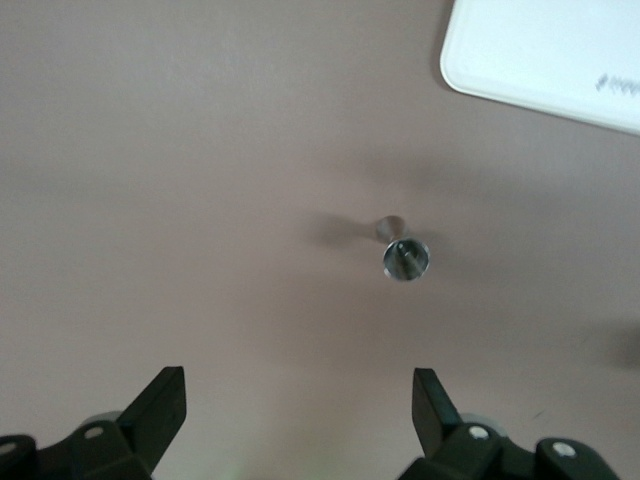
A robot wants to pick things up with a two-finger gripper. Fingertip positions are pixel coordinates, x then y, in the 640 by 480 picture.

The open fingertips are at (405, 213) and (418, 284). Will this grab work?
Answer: Yes

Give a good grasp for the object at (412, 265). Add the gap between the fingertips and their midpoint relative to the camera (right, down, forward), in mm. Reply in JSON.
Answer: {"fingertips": [[373, 267], [428, 235]], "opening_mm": 69, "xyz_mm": [85, 8, 427]}

